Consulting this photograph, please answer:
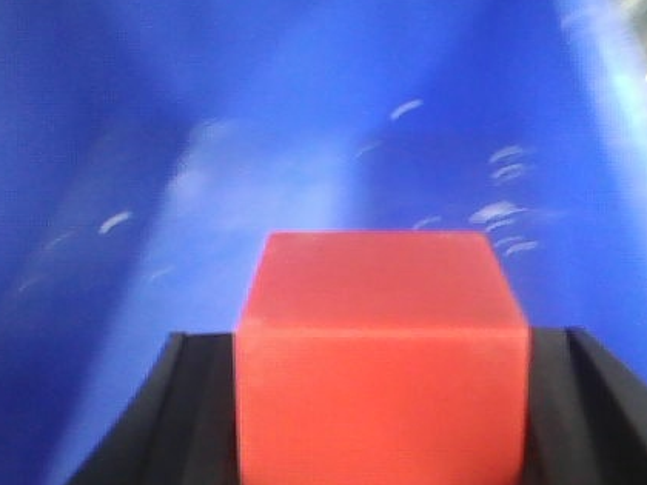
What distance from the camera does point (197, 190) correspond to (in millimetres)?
533

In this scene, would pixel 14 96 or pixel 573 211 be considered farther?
pixel 14 96

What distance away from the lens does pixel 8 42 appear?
0.453 m

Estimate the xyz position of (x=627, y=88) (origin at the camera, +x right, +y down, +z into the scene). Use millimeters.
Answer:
(130, -66, 317)

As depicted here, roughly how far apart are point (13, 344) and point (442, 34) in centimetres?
32.8

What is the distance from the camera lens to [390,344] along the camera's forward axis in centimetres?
8.4

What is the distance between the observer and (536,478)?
0.084m

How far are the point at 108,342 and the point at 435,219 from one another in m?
0.213

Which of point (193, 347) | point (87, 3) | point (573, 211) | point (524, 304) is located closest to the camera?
point (193, 347)

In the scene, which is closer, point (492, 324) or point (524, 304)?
point (492, 324)

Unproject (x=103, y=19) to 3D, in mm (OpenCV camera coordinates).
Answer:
(-152, -156, 533)

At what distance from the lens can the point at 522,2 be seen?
48.0 centimetres

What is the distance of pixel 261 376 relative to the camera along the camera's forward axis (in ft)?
0.283

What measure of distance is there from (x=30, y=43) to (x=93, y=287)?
0.508 ft

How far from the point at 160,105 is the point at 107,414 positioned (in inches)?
10.03

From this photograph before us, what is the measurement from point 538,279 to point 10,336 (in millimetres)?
303

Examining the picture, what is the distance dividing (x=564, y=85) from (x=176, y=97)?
0.991 feet

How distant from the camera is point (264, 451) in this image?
0.086 m

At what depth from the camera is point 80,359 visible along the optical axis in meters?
0.435

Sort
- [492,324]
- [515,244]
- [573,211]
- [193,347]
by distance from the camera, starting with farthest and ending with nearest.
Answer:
[515,244] > [573,211] > [193,347] > [492,324]

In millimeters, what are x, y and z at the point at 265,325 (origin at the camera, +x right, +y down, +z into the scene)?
(-6, 9, 84)

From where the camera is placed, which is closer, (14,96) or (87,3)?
(14,96)

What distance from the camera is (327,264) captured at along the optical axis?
10.2cm
